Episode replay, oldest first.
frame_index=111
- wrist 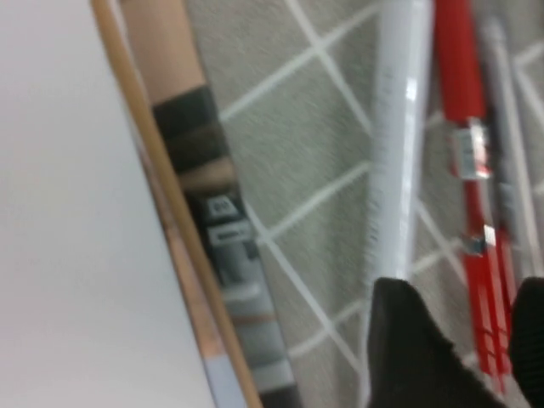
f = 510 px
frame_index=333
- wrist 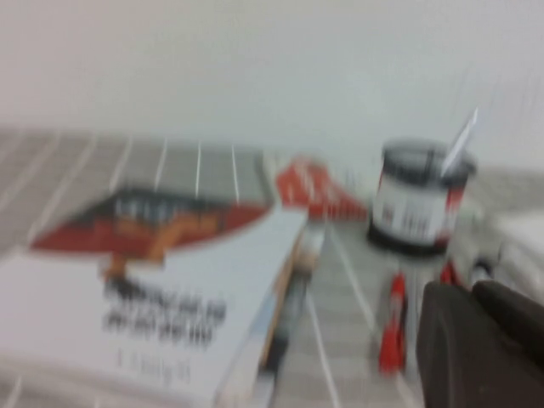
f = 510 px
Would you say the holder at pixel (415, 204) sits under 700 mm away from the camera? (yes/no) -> Yes
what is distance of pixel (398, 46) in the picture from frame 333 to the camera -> 722 mm
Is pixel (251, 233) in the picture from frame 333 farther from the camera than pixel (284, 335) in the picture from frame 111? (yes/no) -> Yes
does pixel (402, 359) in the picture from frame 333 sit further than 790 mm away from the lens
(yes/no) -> No
